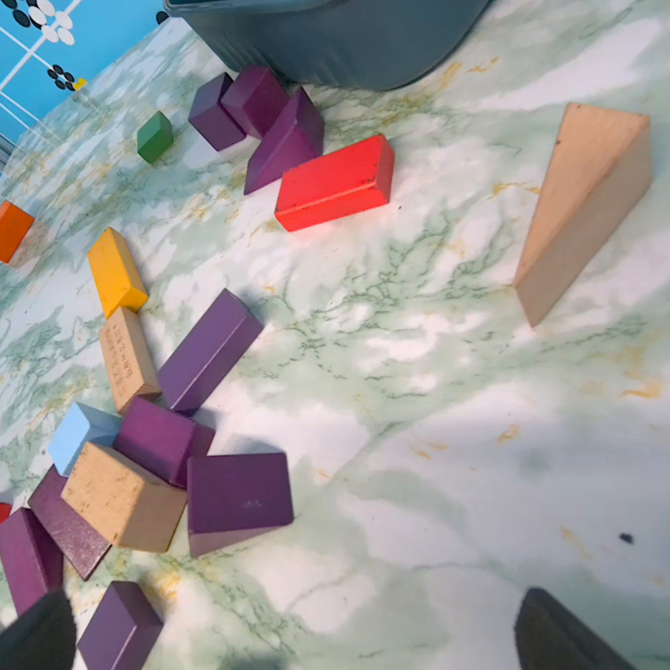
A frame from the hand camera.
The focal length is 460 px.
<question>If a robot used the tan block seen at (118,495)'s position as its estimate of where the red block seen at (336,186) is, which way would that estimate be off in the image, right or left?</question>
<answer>Left</answer>
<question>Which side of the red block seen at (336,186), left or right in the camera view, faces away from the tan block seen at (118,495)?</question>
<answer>Right</answer>
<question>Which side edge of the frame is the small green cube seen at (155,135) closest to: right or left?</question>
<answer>Left</answer>
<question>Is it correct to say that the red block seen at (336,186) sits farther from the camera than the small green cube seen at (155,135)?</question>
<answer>No</answer>
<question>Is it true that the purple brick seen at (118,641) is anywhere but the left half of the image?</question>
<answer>No</answer>
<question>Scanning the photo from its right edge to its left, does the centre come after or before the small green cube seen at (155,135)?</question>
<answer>Before</answer>
